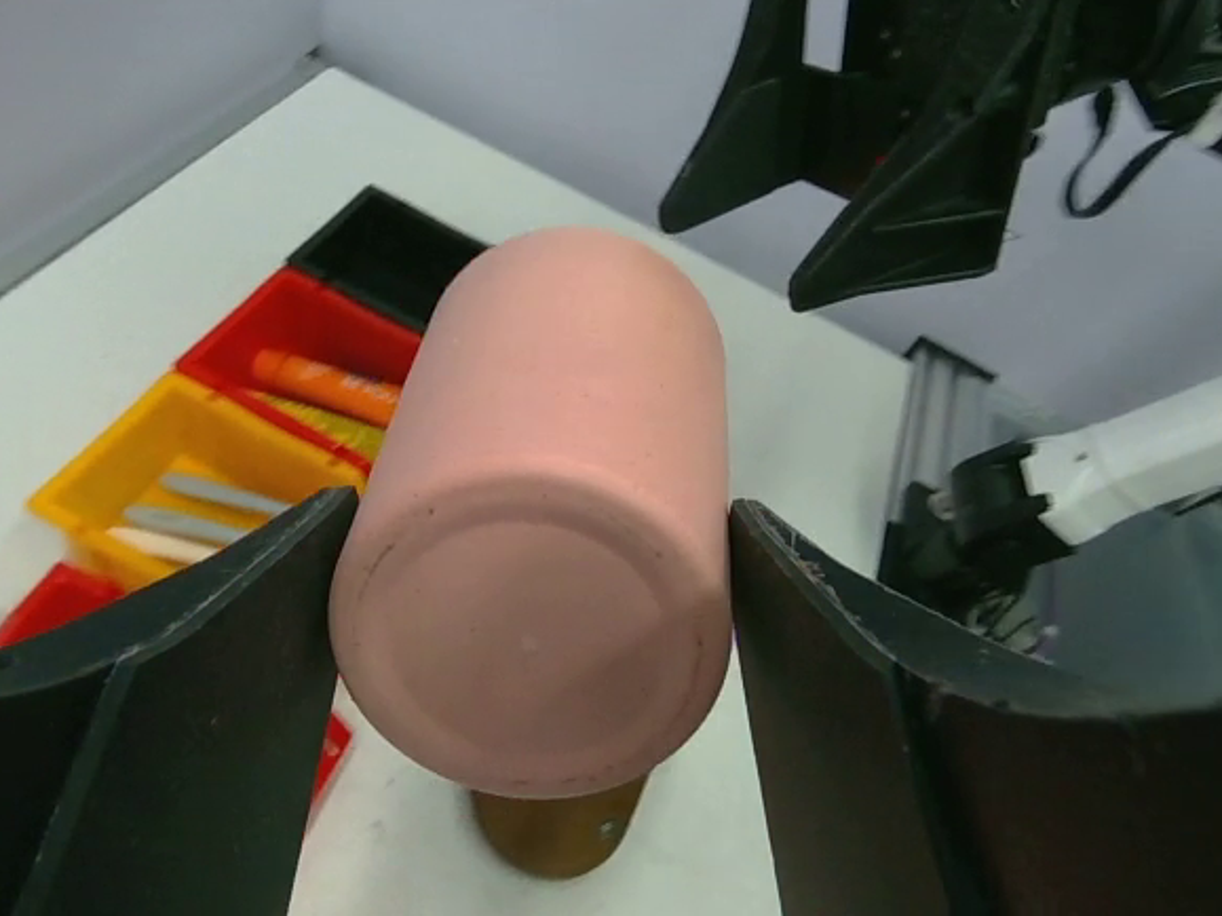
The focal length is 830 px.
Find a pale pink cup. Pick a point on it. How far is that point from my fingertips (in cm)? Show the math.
Where the fingertips would meet: pixel (539, 514), depth ~ 14.9 cm
Pale pink cup: pixel (532, 611), depth ~ 12.0 cm
Forward = object depth - fingertip depth = 12.0 - 14.9 = -2.9 cm
Right of the fingertips ~ 0.0 cm
Down from the fingertips ~ 1.1 cm
Total distance = sqrt(forward**2 + right**2 + down**2) = sqrt((-2.9)**2 + 0.0**2 + 1.1**2) = 3.1 cm
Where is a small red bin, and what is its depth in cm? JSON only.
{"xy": [292, 313], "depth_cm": 61.7}
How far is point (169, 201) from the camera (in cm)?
71.7
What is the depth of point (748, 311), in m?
0.846
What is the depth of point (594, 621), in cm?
12.0
